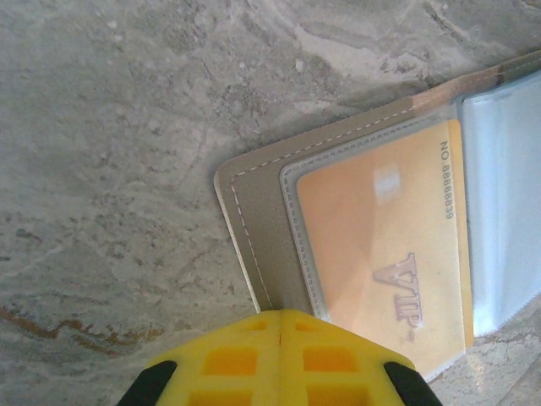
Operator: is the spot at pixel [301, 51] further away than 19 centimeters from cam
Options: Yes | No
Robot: No
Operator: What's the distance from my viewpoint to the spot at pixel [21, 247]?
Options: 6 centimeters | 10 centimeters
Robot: 6 centimeters
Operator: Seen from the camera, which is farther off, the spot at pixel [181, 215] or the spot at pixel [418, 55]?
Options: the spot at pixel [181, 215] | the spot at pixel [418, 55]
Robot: the spot at pixel [418, 55]
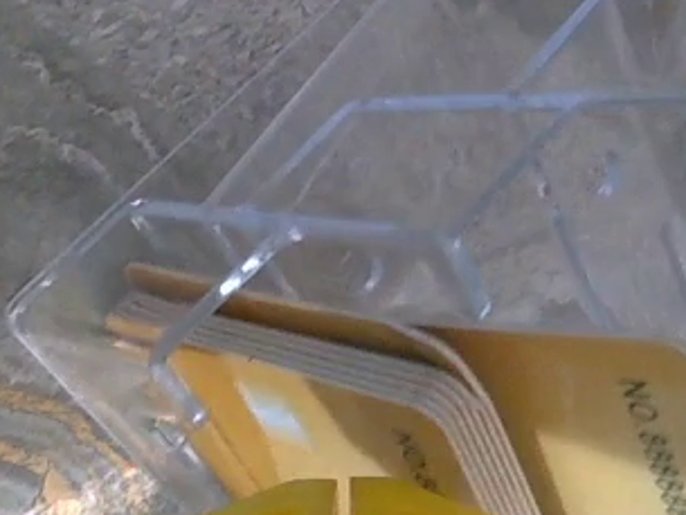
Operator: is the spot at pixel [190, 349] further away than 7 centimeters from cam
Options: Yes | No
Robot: Yes
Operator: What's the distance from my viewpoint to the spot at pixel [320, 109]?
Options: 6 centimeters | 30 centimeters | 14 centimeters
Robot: 14 centimeters
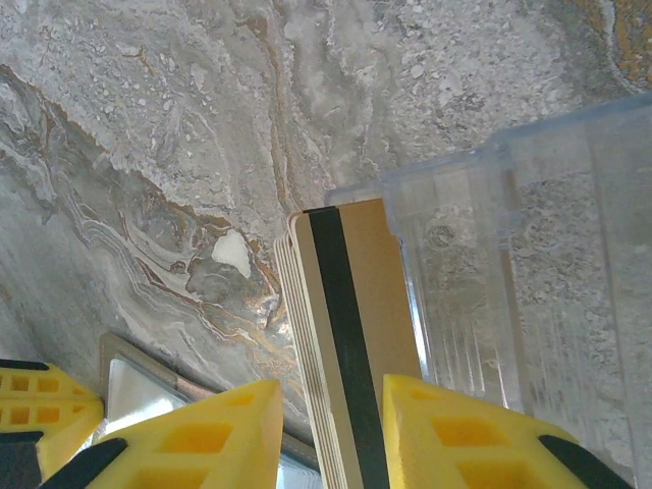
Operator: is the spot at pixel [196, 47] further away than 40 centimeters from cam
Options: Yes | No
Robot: No
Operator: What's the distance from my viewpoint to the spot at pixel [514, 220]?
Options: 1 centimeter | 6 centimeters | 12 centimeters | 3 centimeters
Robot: 12 centimeters
